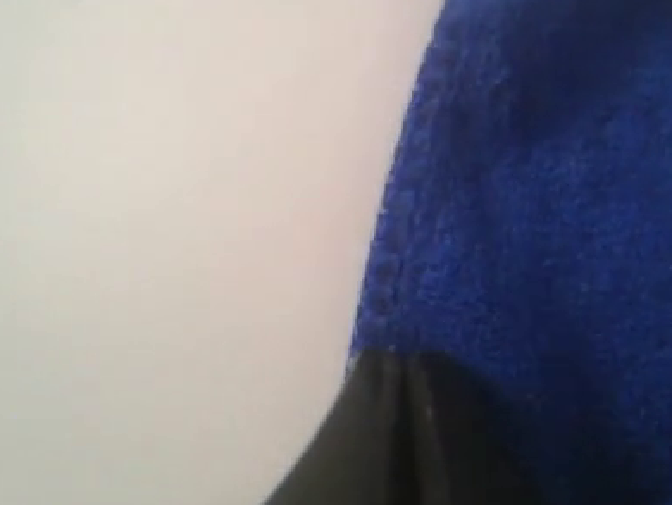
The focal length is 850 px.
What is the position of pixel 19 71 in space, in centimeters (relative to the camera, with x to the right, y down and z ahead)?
(-5.2, -3.0, 14.5)

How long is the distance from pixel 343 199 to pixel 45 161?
0.161 feet

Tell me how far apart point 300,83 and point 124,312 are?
0.155ft

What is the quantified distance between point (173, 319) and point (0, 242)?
0.103ft

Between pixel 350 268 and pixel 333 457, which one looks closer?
pixel 333 457

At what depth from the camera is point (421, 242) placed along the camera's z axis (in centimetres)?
12.8

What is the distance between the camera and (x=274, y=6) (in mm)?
139

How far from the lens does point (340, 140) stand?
0.139m

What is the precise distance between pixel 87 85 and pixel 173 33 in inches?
0.65

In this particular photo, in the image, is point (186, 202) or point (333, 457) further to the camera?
point (186, 202)

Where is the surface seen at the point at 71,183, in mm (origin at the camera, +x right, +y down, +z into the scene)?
(-43, -11, 143)

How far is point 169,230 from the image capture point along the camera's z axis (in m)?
0.141

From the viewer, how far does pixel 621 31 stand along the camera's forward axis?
126mm

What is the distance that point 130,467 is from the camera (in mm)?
141

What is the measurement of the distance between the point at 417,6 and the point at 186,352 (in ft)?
0.223

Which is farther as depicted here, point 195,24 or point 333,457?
point 195,24

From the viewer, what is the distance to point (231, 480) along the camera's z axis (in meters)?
0.138

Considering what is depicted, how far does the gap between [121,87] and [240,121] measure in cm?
2.0

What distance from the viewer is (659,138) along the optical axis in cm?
12.5

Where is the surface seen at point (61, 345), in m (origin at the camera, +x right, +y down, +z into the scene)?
(-0.045, 0.015, 0.144)

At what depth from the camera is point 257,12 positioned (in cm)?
13.9
